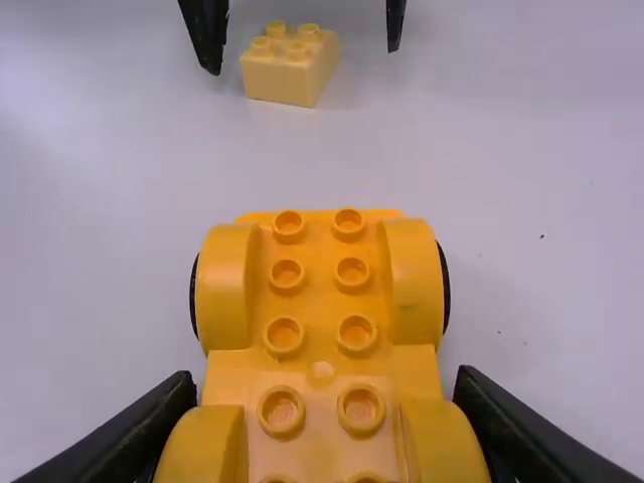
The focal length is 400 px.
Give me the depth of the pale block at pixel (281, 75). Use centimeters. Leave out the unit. 17.2
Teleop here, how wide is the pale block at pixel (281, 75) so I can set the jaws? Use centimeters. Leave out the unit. 4.5
